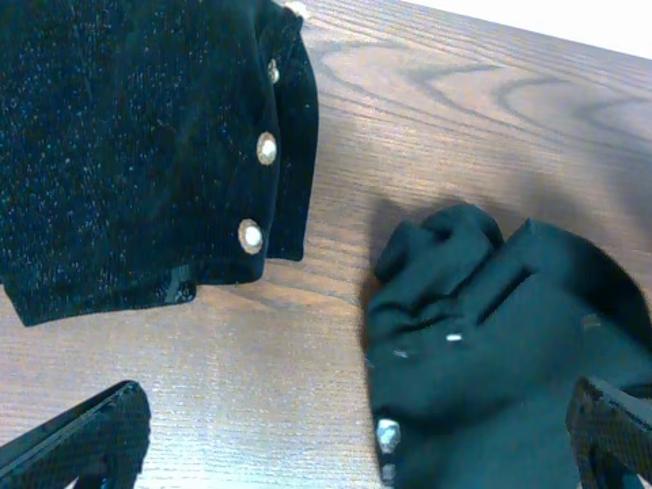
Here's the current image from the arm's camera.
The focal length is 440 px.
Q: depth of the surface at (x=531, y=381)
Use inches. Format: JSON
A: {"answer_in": 11.5}
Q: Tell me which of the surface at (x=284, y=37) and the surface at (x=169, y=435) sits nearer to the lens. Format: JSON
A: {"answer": "surface at (x=169, y=435)"}
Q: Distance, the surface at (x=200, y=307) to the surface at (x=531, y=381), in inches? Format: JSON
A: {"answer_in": 9.7}
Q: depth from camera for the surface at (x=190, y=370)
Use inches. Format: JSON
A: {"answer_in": 13.0}
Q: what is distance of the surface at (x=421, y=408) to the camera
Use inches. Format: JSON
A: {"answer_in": 12.4}
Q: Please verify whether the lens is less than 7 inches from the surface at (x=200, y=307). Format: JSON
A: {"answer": false}
